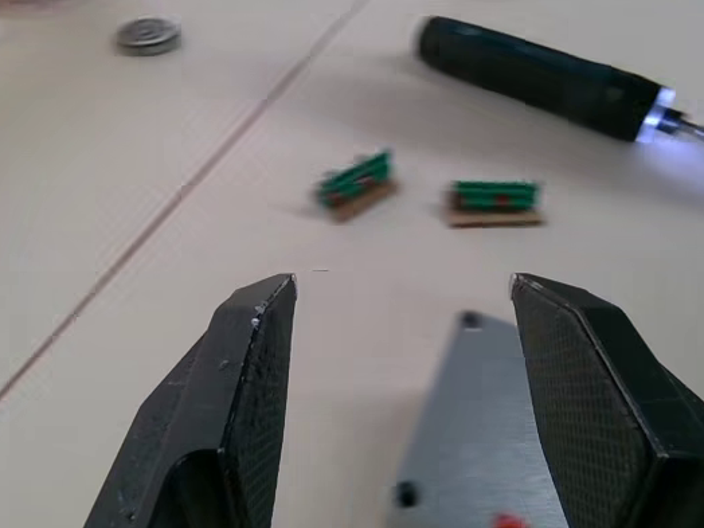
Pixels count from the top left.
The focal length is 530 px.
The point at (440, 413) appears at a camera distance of 15.0 cm.
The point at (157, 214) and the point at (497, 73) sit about 23.9 cm from each other.
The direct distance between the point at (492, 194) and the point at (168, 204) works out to 17.8 cm.
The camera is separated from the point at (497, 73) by 35.5 cm.
